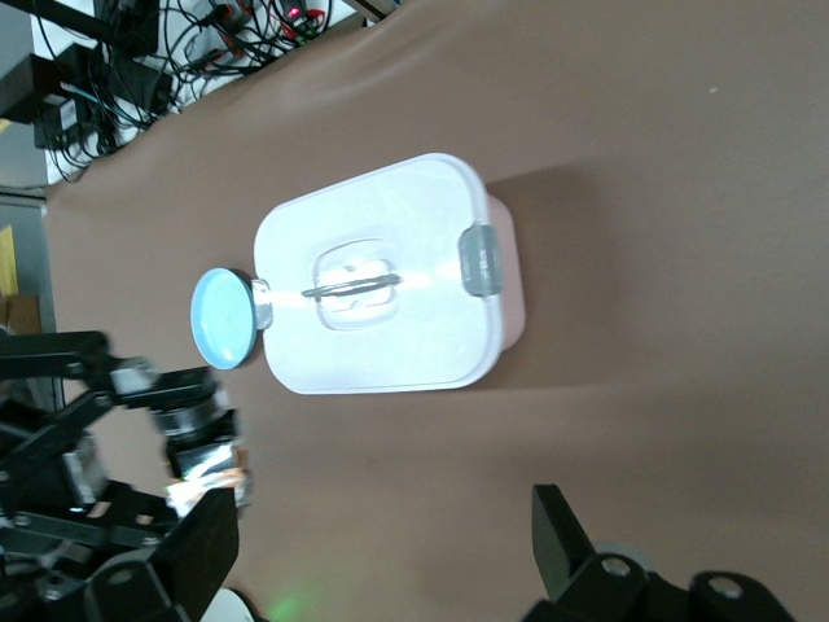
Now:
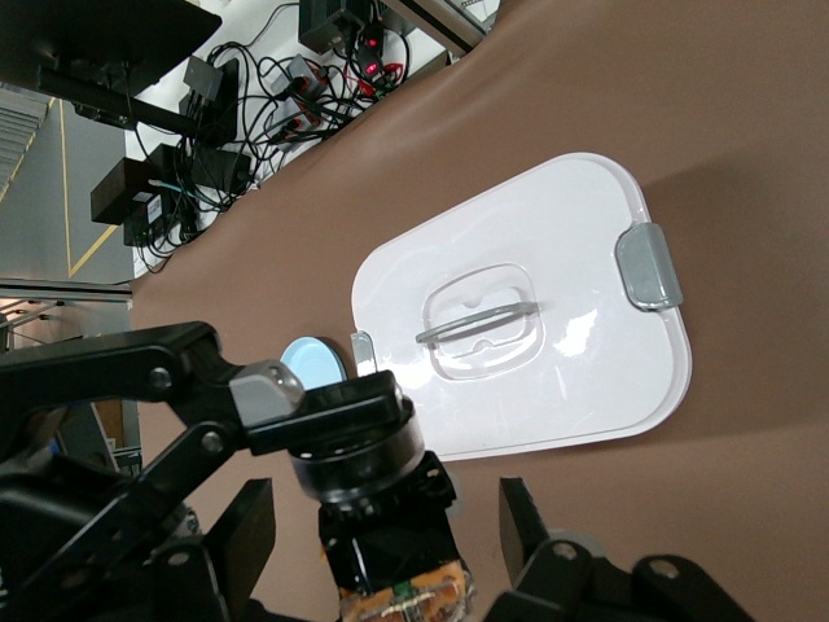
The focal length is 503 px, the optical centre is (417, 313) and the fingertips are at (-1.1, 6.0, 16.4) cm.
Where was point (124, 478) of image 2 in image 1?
[49, 414]
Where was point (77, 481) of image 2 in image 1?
[20, 413]
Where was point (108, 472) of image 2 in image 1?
[38, 409]
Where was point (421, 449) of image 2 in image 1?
[222, 408]
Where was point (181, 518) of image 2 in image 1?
[82, 438]
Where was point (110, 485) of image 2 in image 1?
[40, 416]
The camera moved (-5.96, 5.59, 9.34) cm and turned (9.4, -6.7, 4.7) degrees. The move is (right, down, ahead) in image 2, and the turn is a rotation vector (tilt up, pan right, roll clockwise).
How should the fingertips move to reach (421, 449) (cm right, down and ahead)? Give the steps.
Same point in image 1: (222, 408)
Lens distortion: small
With the camera's turn undone = (222, 408) rotated by (-9.4, 6.7, -4.7) degrees = (291, 505)
Shift in x = 291 - 421 = -130 px
Pixels from centre = 291 - 417 = -126 px
Depth = (focal length * move right - pixels from centre * move ahead) / shift = (503 * (-5.96) - (-126) * 9.34) / (-130) = (-2997.88 - (-1176.84)) / (-130) = -1821.04 / (-130) = 14.0 cm
Right of the camera = (x - centre x) * depth / focal length = (421 - 417) * 14.0 / 503 = 0.1 cm
Down from the camera = (y - centre y) * depth / focal length = (449 - 313) * 14.0 / 503 = 3.8 cm
From the fingertips = (right, down, depth) - fingertips = (0.1, 3.8, 14.0) - (-1.1, 6.0, 16.4) = (1.2, -2.2, -2.4) cm
Would the fingertips close on that exact spot? no
